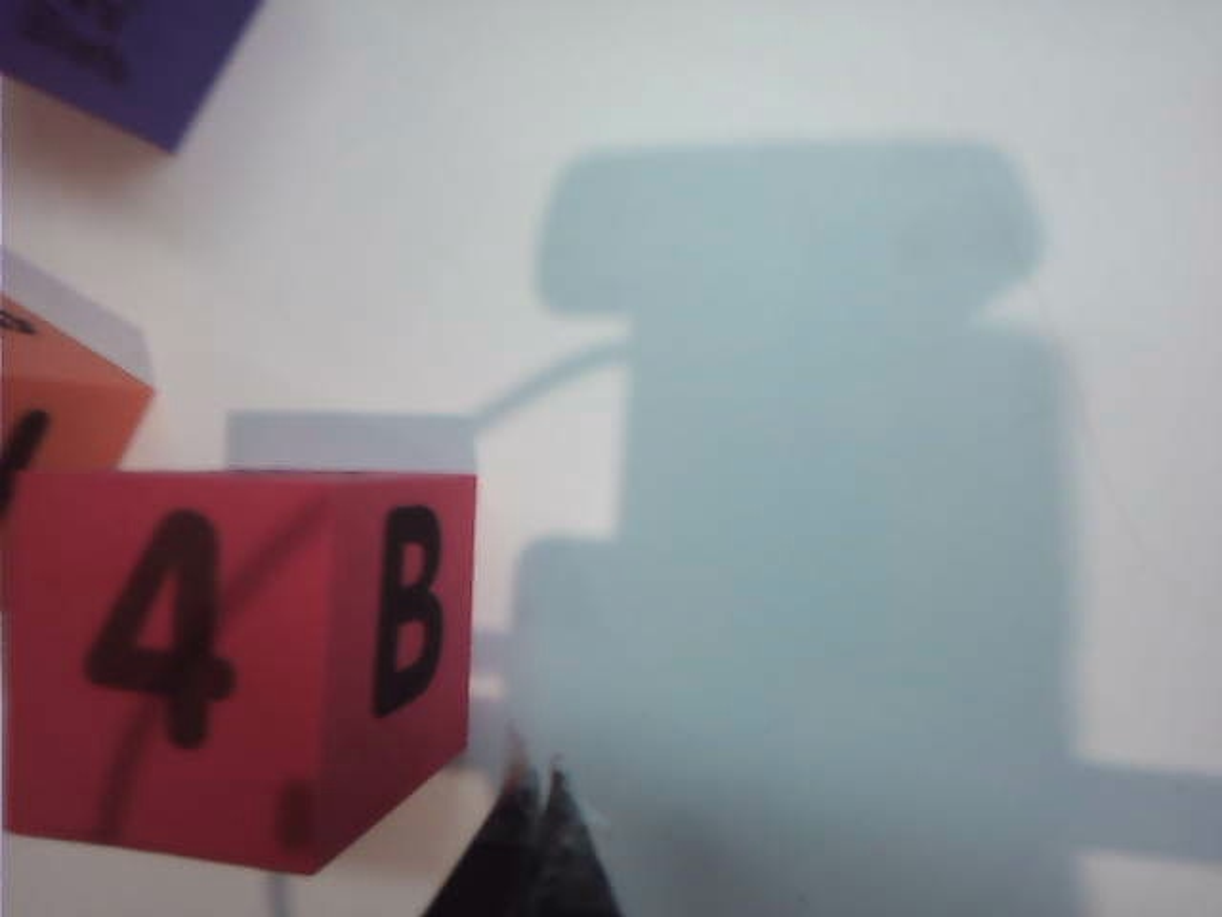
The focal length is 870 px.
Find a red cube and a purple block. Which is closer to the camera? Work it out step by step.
Red cube: pixel (239, 644), depth ≈ 11.5 cm
Purple block: pixel (134, 62), depth ≈ 15.8 cm
Compare the depths: 11.5 < 15.8
Answer: red cube
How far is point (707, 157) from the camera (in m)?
0.156
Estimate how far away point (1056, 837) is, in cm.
14.0
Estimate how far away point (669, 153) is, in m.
0.157
